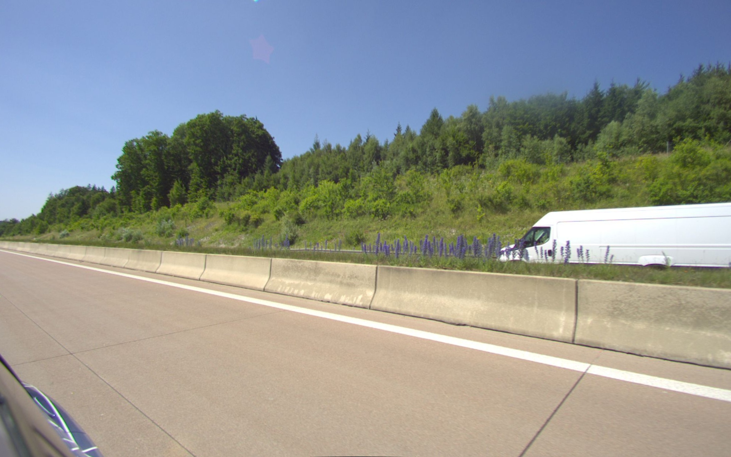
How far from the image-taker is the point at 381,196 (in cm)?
4844

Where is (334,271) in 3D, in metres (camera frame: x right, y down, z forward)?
(-0.54, 0.93, 8.15)

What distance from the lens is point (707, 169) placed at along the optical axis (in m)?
28.0

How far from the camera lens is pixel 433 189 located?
1949 inches

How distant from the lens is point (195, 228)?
76678mm

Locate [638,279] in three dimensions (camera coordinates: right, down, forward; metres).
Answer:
(3.61, 0.66, 4.91)

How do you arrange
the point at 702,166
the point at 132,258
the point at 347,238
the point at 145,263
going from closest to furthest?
1. the point at 145,263
2. the point at 132,258
3. the point at 702,166
4. the point at 347,238

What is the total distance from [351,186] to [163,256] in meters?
46.7

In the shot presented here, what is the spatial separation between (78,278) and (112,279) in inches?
54.2

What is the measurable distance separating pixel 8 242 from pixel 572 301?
59.3m

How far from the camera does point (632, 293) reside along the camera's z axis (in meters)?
4.72

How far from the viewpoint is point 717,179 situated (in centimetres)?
2857

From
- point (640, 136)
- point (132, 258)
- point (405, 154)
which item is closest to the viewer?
point (132, 258)

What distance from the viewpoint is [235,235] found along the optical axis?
199 ft

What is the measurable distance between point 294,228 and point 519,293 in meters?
44.2

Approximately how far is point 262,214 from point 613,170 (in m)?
50.7

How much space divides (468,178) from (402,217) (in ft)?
37.3

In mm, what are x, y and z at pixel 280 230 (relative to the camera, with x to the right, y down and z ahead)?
(-11219, 410, 53514)

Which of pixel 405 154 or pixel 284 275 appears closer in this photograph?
pixel 284 275

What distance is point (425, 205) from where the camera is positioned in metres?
40.8

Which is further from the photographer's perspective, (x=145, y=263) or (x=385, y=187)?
(x=385, y=187)

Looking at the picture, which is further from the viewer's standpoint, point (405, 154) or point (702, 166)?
point (405, 154)

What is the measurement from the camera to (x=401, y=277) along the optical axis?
23.0ft
